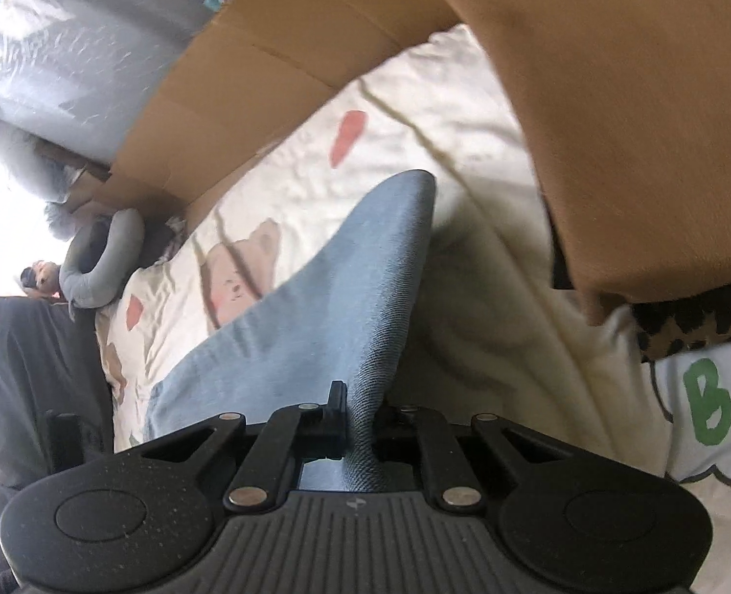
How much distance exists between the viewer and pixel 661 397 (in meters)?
0.125

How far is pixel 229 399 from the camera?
324 mm

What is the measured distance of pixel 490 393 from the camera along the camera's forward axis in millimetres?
191

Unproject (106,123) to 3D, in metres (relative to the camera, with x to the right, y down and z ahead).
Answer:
(-0.470, -0.320, 0.480)

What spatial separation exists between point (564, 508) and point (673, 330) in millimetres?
135

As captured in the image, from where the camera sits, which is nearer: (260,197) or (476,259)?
(476,259)

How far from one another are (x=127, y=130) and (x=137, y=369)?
1.467 feet

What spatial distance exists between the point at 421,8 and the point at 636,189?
299mm

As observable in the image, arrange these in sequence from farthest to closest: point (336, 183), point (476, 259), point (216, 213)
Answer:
point (216, 213) > point (336, 183) > point (476, 259)

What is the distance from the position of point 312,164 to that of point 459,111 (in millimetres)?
184

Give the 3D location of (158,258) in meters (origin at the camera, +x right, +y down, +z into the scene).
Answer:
(-0.416, -0.080, 0.644)

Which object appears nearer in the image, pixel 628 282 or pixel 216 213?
pixel 628 282

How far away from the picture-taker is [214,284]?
1.506 feet

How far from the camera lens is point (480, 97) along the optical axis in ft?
0.814

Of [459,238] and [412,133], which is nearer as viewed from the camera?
[459,238]

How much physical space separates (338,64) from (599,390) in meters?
0.404

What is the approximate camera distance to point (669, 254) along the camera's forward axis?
9.5cm

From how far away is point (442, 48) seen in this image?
0.283 m

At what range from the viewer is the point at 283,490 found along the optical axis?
0.175 feet

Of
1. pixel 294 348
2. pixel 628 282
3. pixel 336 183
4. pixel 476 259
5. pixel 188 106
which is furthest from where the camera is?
pixel 188 106

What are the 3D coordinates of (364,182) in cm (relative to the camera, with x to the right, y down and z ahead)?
(-0.1, -10.4, 31.8)

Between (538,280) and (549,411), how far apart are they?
72mm

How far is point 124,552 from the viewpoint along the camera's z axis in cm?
3.2
